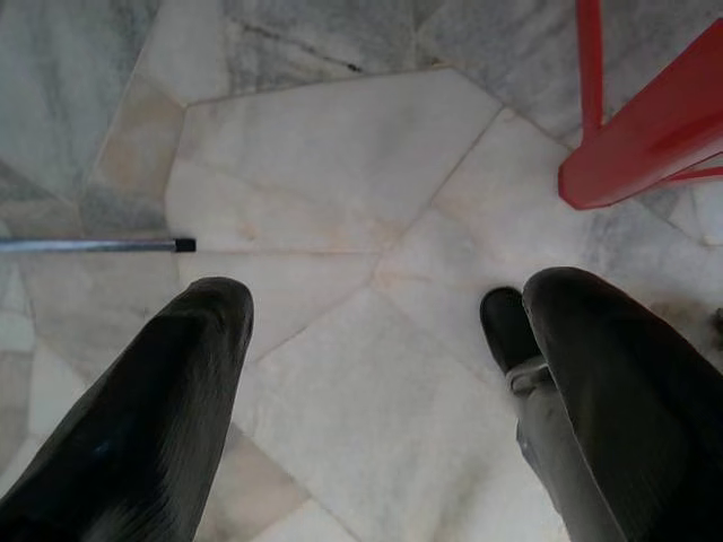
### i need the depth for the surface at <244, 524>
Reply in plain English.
The depth is 741 mm.

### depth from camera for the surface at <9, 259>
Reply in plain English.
822 mm, roughly.

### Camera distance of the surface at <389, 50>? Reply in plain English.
Roughly 638 mm.

